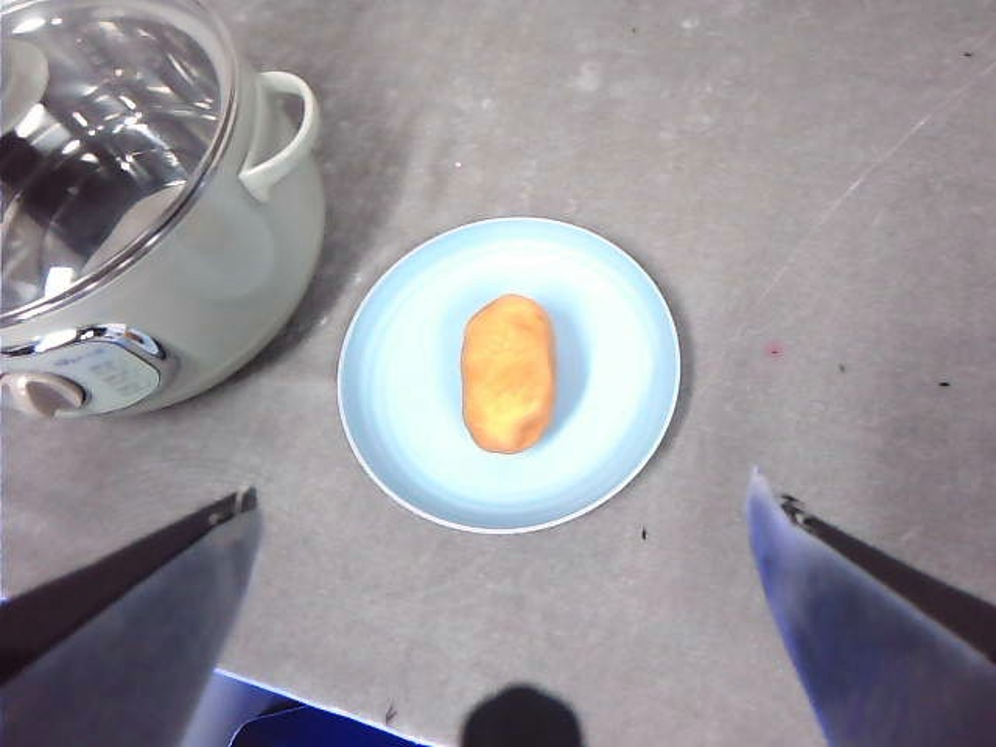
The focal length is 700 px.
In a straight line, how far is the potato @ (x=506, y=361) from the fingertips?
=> About 237 millimeters.
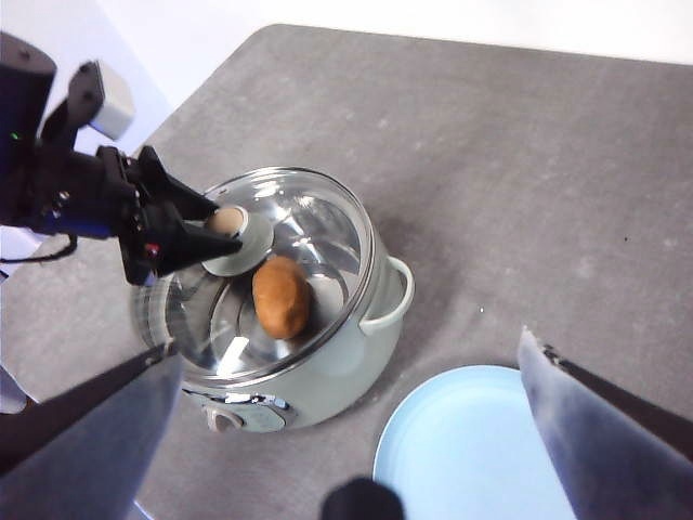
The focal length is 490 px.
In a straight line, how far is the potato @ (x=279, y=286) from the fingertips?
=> About 355 millimeters.
